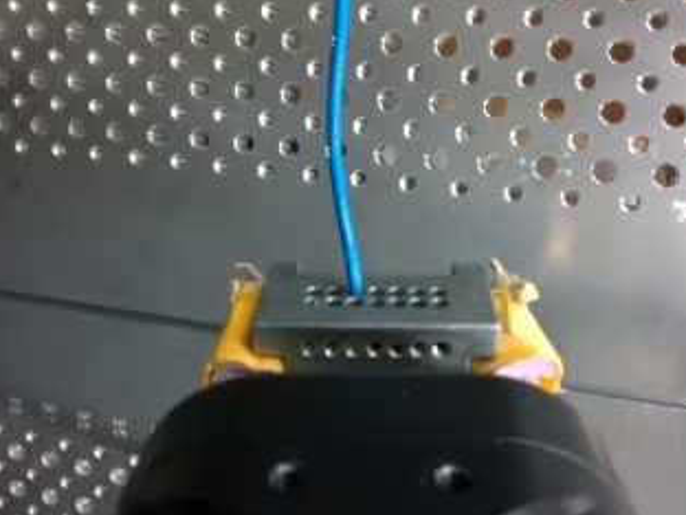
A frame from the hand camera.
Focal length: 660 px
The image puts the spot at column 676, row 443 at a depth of 23.6 cm.
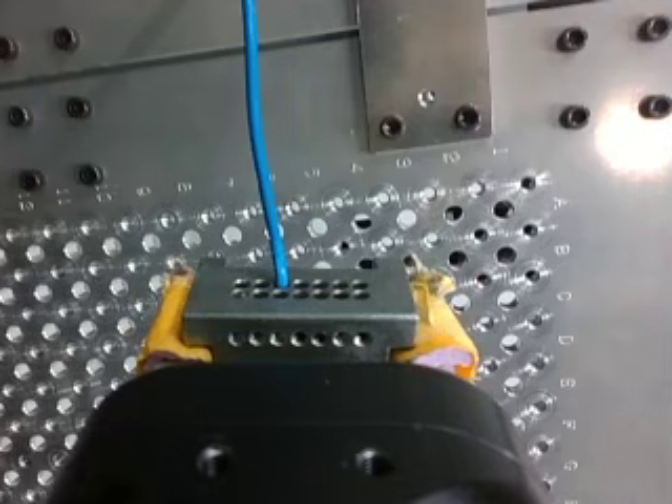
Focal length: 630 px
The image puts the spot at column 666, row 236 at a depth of 27.1 cm.
